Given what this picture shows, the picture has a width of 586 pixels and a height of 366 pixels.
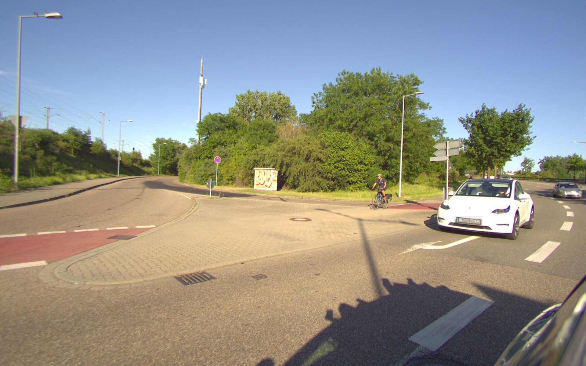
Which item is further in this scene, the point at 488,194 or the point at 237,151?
the point at 237,151

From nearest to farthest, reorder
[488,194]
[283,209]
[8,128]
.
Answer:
[488,194] < [283,209] < [8,128]

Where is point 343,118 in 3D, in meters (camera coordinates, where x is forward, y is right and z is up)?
(36.34, 6.52, 7.07)

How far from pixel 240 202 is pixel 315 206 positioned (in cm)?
386

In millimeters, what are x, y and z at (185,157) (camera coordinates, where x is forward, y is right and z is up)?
(39661, -13571, 2818)

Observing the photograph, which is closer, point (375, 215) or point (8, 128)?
point (375, 215)

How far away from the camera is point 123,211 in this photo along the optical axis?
1106 centimetres

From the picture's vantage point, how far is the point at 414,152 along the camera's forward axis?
110 feet

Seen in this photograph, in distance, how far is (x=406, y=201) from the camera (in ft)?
75.6

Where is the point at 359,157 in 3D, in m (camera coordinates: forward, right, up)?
(27.66, 6.49, 1.91)

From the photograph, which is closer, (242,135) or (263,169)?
(263,169)

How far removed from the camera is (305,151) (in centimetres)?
2660

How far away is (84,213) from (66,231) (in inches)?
129

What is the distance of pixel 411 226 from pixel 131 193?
15812mm

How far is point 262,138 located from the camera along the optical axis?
3797 cm

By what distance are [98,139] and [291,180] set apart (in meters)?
56.1

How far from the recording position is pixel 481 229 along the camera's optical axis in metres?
8.11

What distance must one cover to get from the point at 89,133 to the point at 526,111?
6054 centimetres

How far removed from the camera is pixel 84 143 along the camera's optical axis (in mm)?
50354

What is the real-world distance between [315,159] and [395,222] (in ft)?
59.2

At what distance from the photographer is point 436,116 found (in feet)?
126

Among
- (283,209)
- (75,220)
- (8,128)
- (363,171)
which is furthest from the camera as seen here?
(8,128)

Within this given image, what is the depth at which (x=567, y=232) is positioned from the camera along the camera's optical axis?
9210mm
